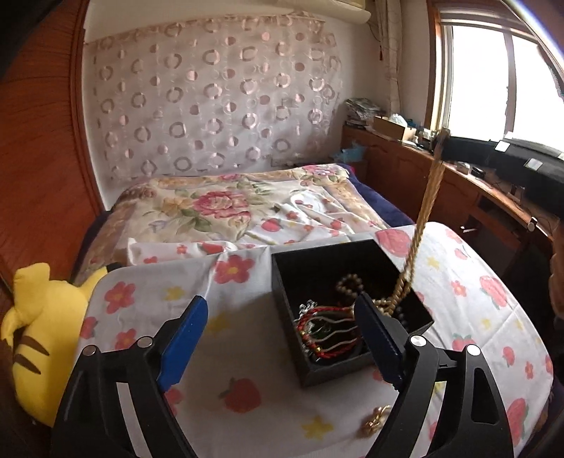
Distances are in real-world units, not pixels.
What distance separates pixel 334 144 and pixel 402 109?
0.819m

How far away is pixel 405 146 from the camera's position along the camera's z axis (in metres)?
1.318

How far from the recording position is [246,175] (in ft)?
4.094

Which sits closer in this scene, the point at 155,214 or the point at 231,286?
the point at 231,286

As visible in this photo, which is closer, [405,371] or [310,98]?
[405,371]

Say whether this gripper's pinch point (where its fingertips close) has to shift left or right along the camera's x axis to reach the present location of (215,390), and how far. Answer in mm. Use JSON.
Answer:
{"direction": "left", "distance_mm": 59}

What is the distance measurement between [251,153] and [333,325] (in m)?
1.926

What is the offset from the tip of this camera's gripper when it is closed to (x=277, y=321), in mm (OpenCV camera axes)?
(-5, 52, 90)

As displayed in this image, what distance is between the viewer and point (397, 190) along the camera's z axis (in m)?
1.501

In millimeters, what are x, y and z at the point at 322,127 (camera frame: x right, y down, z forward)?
(388, -1084, 1868)

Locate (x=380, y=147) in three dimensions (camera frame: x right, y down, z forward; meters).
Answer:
(0.827, -0.776, 1.571)

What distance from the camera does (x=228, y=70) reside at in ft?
4.421

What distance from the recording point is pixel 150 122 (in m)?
1.388

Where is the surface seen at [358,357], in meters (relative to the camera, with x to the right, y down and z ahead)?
(0.055, 0.085, 0.133)

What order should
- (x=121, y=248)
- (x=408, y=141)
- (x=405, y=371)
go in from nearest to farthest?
(x=405, y=371) → (x=121, y=248) → (x=408, y=141)

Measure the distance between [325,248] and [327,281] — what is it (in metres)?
0.045

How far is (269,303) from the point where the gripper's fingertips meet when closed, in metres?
0.116

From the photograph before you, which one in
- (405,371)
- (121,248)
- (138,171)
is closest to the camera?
(405,371)

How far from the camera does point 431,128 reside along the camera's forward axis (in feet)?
4.500

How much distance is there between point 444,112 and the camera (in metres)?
1.264

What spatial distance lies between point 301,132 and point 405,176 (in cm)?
102.6

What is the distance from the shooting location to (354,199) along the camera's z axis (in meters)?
1.043

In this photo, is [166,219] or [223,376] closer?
[223,376]

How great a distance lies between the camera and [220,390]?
15.6 centimetres

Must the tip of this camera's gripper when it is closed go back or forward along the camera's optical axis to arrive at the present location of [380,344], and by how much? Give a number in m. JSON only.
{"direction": "back", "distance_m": 0.056}

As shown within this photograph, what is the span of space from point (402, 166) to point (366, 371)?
1.634m

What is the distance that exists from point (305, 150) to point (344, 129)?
488 mm
